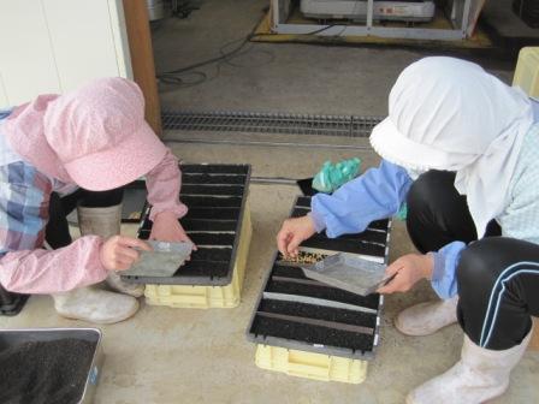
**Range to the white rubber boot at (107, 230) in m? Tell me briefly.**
About 2.52 m.

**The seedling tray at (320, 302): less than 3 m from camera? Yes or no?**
Yes.

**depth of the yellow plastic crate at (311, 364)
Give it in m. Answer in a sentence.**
The yellow plastic crate at (311, 364) sits about 2.17 m away.

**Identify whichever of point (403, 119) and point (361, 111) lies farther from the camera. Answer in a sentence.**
Point (361, 111) lies farther out.

